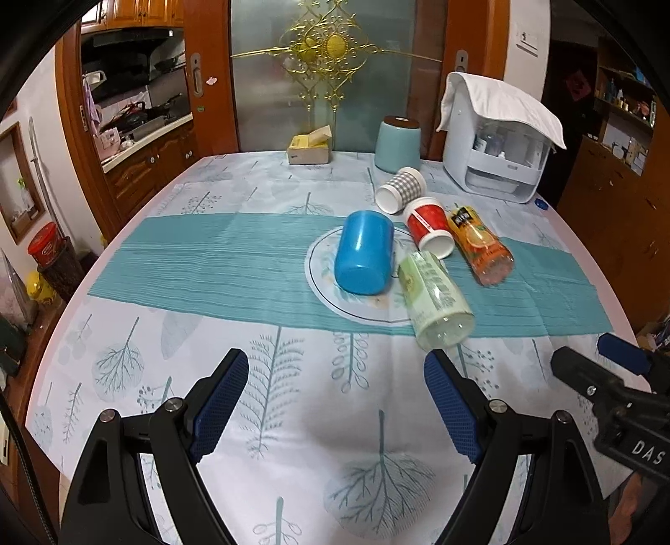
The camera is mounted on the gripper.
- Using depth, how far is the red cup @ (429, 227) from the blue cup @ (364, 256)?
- 4.8 inches
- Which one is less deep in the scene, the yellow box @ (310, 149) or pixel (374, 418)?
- Pixel (374, 418)
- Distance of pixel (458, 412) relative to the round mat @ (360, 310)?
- 9.0 inches
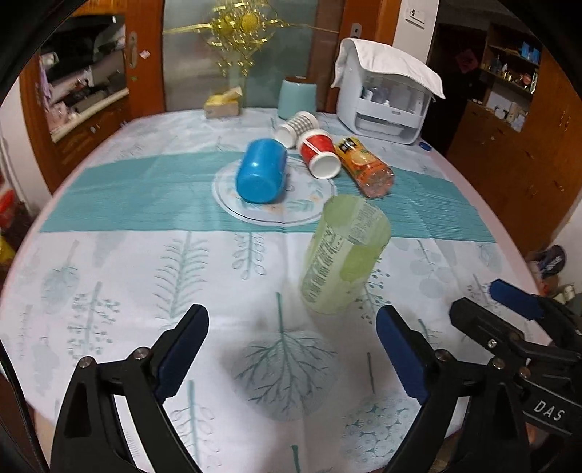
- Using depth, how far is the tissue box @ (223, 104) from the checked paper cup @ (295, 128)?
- 11.5 inches
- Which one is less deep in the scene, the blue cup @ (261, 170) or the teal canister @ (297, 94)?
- The blue cup
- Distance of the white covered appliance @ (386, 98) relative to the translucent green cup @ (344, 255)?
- 23.5 inches
